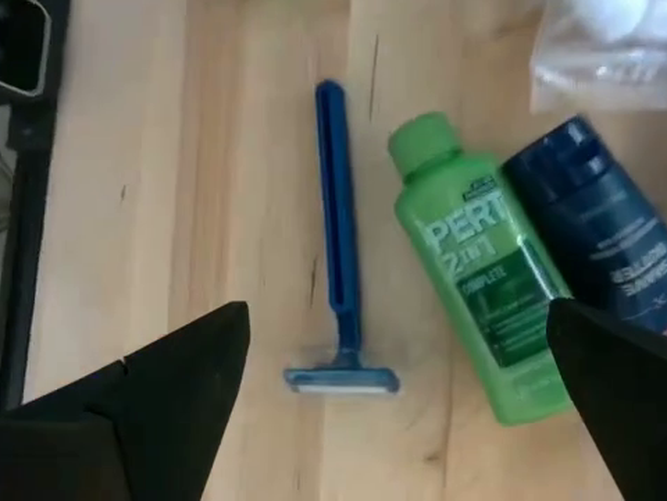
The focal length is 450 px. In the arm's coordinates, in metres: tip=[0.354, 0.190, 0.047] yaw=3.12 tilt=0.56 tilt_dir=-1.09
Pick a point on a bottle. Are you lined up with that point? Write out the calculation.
Bottle: pixel (496, 279)
Going straight down, the gripper lands at: (440, 319)
Error right in the picture: about 0.020 m
Error up in the picture: about 0.012 m
Picture right, in the arm's axes = (cos(yaw), sin(yaw)) = (cos(3.12), sin(3.12)) = (-1.000, 0.022)
Picture up, in the arm's axes = (-sin(yaw), cos(yaw)) = (-0.022, -1.000)
Move = error right * picture right + error up * picture up = 0.020 * (-1.000, 0.022) + 0.012 * (-0.022, -1.000) = (-0.020, -0.012) m
New position = tip + move = (0.354, 0.190) + (-0.020, -0.012) = (0.334, 0.178) m
Length of the move = sqrt((-0.020)^2 + (-0.012)^2) = 0.023 m
Lined up (within 0.02 m)? 0.023 >= 0.02, so no
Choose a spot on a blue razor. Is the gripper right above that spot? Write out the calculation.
Blue razor: pixel (338, 377)
Going straight down, the gripper lands at: (440, 319)
Error right in the picture: about -0.032 m
Error up in the picture: about -0.019 m
Picture right, in the arm's axes = (cos(yaw), sin(yaw)) = (cos(3.12), sin(3.12)) = (-1.000, 0.022)
Picture up, in the arm's axes = (-sin(yaw), cos(yaw)) = (-0.022, -1.000)
Move = error right * picture right + error up * picture up = -0.032 * (-1.000, 0.022) + (-0.019) * (-0.022, -1.000) = (0.032, 0.018) m
New position = tip + move = (0.354, 0.190) + (0.032, 0.018) = (0.386, 0.208) m
Length of the move = sqrt(0.032^2 + 0.018^2) = 0.037 m
Lined up (within 0.02 m)? 0.037 >= 0.02, so no
